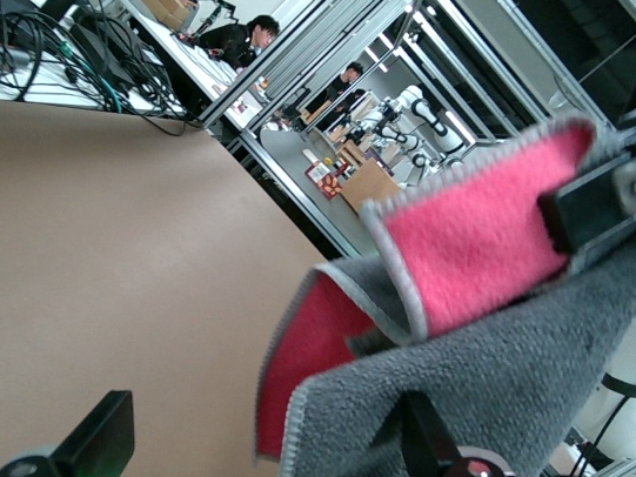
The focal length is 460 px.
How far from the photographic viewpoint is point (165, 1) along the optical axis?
2.203 m

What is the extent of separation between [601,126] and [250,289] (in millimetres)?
759

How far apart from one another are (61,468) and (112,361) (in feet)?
1.282

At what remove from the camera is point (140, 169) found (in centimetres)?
83.4

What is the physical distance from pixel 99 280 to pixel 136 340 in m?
0.087

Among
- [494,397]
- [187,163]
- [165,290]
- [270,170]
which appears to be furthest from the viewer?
[270,170]

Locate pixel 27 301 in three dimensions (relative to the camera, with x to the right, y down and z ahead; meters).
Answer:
(-0.281, 0.061, 0.427)

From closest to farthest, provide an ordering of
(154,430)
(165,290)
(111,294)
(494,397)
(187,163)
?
(494,397) → (154,430) → (111,294) → (165,290) → (187,163)

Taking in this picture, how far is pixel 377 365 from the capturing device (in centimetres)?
15.1

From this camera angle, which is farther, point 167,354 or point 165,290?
point 165,290

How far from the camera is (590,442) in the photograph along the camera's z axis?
0.809 m

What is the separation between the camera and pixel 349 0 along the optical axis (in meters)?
1.469

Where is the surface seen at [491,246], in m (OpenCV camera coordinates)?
(0.055, 0.002, 0.147)

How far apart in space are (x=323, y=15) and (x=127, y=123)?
73.7 cm

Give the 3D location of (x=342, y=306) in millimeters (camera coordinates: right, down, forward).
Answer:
(10, 27, 185)

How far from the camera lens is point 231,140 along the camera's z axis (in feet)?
6.529

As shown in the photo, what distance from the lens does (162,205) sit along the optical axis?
809mm

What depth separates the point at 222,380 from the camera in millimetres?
597

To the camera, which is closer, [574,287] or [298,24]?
[574,287]

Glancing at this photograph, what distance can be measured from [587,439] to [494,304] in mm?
841

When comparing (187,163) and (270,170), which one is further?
(270,170)

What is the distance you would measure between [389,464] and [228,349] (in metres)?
0.533

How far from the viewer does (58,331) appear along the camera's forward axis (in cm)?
43.3
